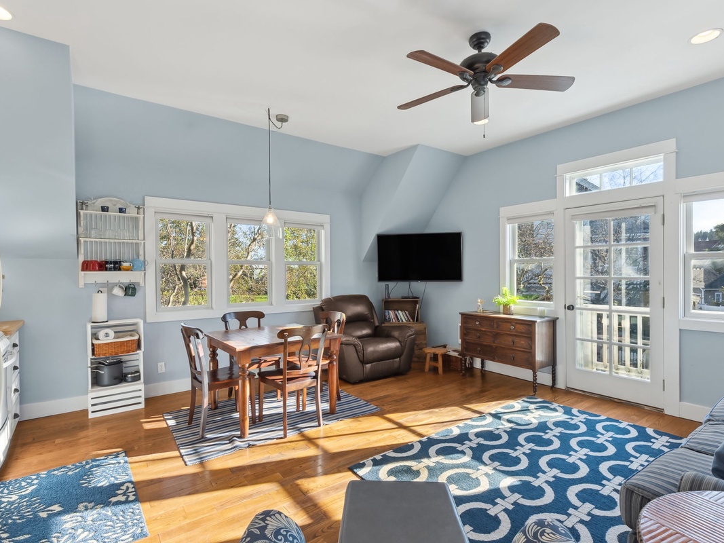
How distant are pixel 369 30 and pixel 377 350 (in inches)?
135

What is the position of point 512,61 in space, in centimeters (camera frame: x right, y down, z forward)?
(89, -123, 229)

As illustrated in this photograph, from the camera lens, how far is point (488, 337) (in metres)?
4.72

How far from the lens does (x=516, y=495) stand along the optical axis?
2331 mm

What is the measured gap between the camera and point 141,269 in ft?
13.5

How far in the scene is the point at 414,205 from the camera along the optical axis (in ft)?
18.6

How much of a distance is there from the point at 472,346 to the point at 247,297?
2.94 meters

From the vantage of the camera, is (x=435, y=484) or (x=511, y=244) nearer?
(x=435, y=484)

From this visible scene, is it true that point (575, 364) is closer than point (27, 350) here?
No

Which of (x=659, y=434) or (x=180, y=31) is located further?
(x=659, y=434)

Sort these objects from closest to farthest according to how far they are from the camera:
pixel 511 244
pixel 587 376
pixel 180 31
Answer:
pixel 180 31 → pixel 587 376 → pixel 511 244

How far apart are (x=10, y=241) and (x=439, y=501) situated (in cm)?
405

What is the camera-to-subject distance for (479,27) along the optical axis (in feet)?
8.29

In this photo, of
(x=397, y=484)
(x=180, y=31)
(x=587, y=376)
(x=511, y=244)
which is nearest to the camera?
(x=397, y=484)

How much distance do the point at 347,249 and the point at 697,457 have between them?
4.56 metres

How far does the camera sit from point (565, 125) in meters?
4.33

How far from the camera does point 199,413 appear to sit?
149 inches

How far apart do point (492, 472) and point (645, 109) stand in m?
3.61

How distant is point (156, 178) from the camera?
14.2ft

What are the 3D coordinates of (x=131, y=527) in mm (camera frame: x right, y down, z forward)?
(-1239, 1377, 2109)

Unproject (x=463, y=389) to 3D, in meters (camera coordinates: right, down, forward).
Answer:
(1.16, 1.34, 4.44)

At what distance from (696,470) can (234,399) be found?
12.3ft

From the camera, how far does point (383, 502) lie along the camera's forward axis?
130cm
